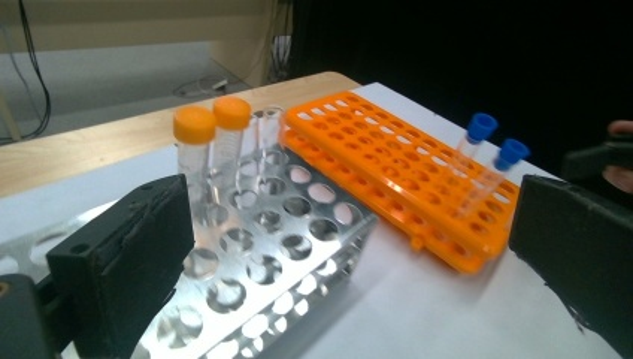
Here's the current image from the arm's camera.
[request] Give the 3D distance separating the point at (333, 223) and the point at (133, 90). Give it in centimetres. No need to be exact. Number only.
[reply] 185
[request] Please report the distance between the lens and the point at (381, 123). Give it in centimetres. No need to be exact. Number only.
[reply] 38
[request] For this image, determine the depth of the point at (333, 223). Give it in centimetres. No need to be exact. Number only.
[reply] 20
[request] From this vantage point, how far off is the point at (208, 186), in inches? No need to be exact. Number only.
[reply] 8
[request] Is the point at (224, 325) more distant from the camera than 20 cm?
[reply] no
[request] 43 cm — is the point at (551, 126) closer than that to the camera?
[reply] no
